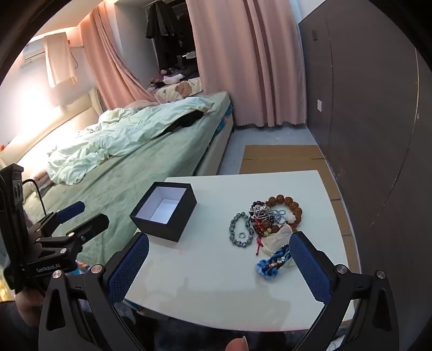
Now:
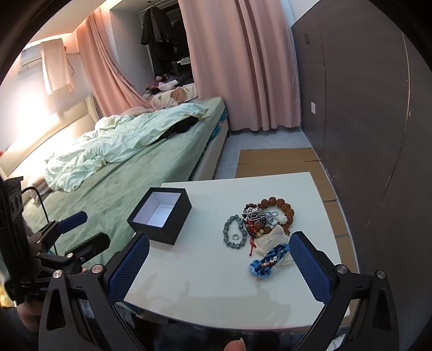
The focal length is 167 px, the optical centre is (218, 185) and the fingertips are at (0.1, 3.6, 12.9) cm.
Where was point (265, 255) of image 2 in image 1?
[272, 255]
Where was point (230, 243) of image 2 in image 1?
[236, 241]
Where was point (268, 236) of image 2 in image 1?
[276, 236]
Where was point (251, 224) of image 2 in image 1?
[259, 223]
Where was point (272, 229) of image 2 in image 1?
[279, 228]
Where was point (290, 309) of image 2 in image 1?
[290, 306]
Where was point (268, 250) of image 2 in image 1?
[275, 249]
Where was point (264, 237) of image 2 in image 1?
[272, 236]
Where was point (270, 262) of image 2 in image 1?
[277, 262]
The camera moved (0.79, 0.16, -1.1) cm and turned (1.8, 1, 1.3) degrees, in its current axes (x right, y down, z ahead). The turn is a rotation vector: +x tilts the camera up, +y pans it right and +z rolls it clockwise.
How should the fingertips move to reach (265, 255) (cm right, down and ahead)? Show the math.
Same point in image 1: (272, 255)
Lens distortion: too large to triangulate
Depth ≈ 26.0 cm
Right of the camera ≈ 8.0 cm
Down from the camera ≈ 12.0 cm
From the fingertips = (right, down, depth) − fingertips = (8.0, 12.0, 26.0) − (0.1, 3.6, 12.9) = (7.9, 8.4, 13.1) cm
Is that point where the fingertips would close? no
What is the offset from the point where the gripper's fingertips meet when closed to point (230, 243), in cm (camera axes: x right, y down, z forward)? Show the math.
Same point in image 1: (236, 241)
Lens distortion: small
Without the rotation = (236, 241) rotated by (-1.8, -1, -1.3) degrees = (235, 246)
Shift in x = 235 − 230 = 5 px, too small to triangulate
Depth ≈ 29.1 cm
Right of the camera ≈ 2.2 cm
Down from the camera ≈ 10.4 cm
From the fingertips = (right, down, depth) − fingertips = (2.2, 10.4, 29.1) − (0.1, 3.6, 12.9) = (2.1, 6.8, 16.2) cm
Is that point where the fingertips would close? no
